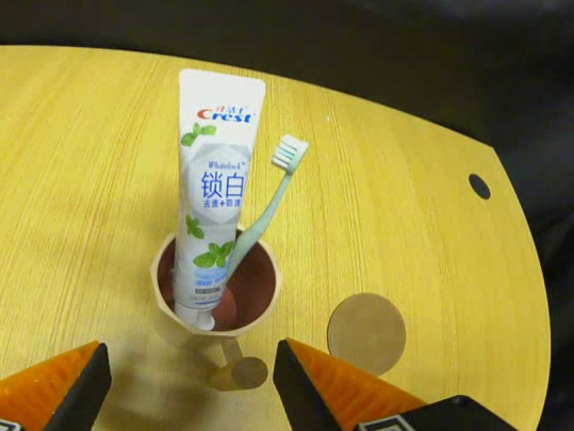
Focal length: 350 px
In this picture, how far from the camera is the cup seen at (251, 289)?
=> Roughly 22.2cm.
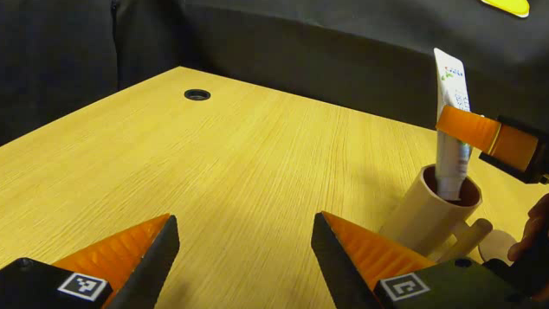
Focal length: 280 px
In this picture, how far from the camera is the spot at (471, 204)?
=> Roughly 20.6cm.
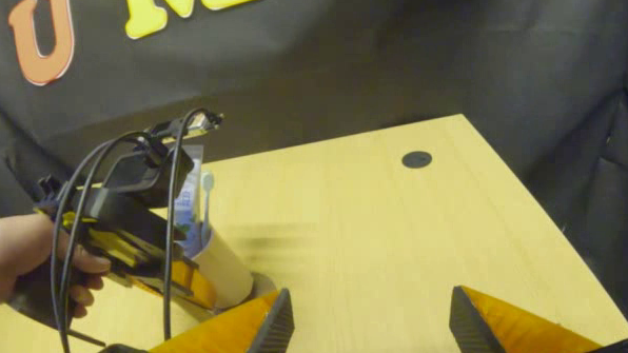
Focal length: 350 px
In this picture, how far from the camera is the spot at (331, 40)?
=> Roughly 57.4cm.
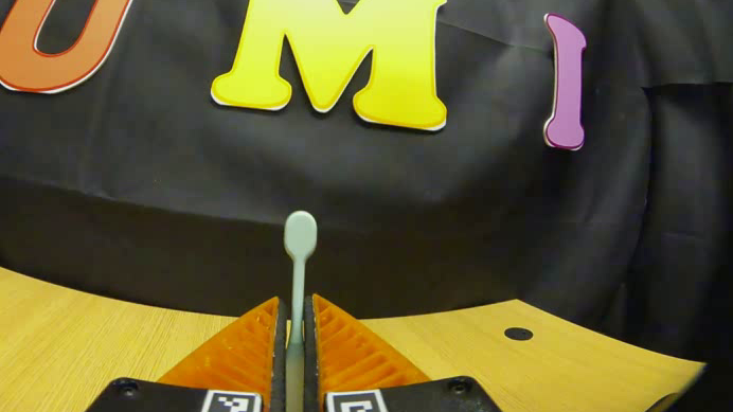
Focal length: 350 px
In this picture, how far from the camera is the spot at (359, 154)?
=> Roughly 46.0cm.
